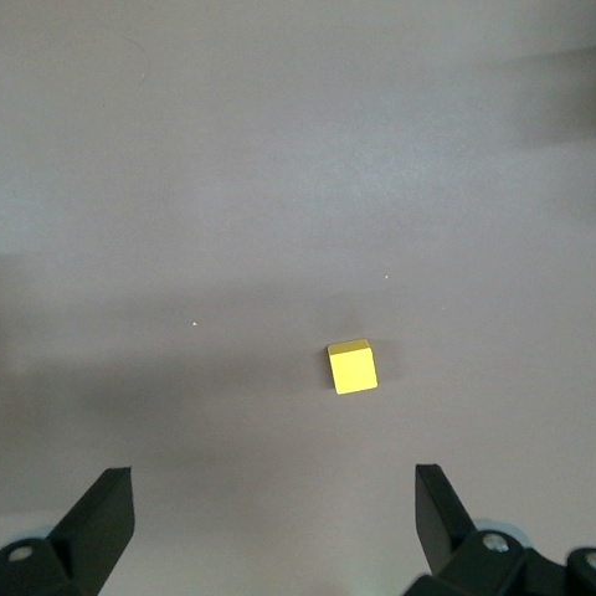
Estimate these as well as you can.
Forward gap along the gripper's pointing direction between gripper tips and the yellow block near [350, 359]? Roughly 0.396 m.
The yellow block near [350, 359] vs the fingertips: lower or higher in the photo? Higher.
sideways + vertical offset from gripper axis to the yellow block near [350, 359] 0.067 m right, then 0.056 m down.
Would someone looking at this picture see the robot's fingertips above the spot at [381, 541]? Yes.
